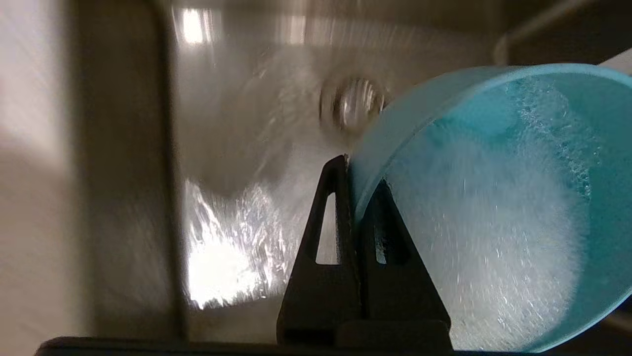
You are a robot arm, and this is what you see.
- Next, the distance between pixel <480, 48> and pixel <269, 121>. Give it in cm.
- Roughly 31.1 centimetres
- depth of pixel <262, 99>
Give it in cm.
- Roughly 37.9 centimetres
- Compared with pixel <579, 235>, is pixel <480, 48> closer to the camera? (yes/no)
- No
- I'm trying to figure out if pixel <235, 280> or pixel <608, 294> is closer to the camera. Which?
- Pixel <608, 294>
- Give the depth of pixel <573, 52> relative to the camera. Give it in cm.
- Roughly 39.9 centimetres
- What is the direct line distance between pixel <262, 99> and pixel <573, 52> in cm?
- Roughly 39.3 centimetres
